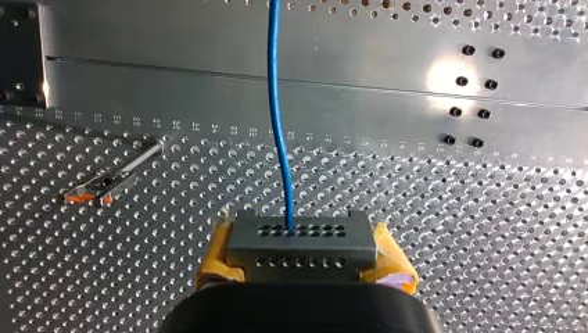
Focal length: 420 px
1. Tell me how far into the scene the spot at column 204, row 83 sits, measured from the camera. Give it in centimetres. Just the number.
42.3
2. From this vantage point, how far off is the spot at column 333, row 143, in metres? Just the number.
0.443
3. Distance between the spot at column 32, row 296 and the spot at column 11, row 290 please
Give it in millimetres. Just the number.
26
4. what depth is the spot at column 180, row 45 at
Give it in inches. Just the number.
16.2
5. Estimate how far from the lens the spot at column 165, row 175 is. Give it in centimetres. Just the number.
45.4
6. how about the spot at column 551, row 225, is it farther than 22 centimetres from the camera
yes
